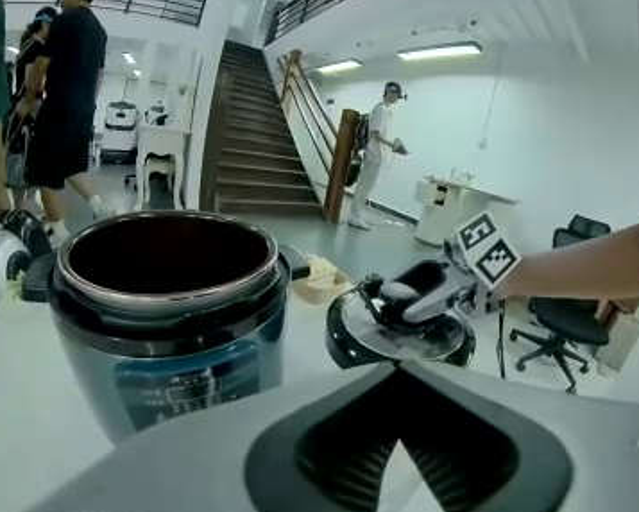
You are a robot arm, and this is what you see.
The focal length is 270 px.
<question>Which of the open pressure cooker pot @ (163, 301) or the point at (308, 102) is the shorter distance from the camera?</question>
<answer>I'd say the open pressure cooker pot @ (163, 301).</answer>
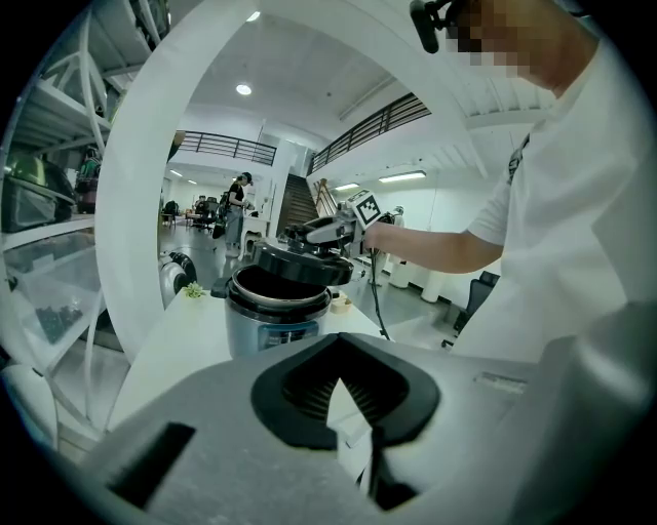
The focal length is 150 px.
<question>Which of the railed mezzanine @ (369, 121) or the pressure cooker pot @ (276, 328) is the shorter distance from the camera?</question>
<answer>I'd say the pressure cooker pot.</answer>
